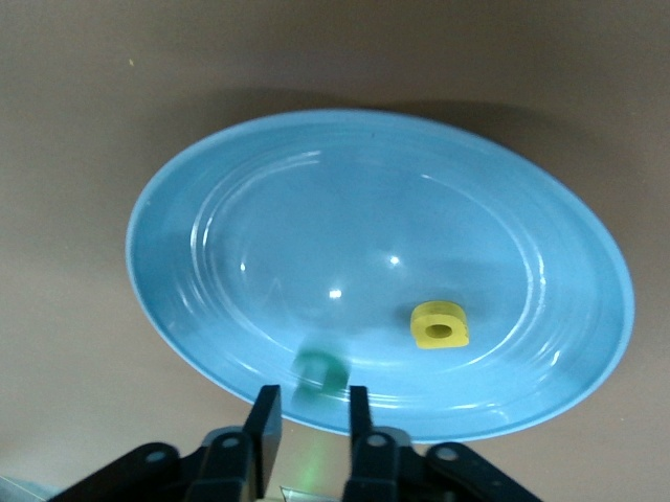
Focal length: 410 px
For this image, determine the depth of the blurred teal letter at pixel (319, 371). 224 mm
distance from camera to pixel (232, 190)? 150 mm
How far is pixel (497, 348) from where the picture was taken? 186 mm
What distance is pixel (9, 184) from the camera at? 183 mm
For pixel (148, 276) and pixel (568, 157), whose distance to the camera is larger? pixel (148, 276)
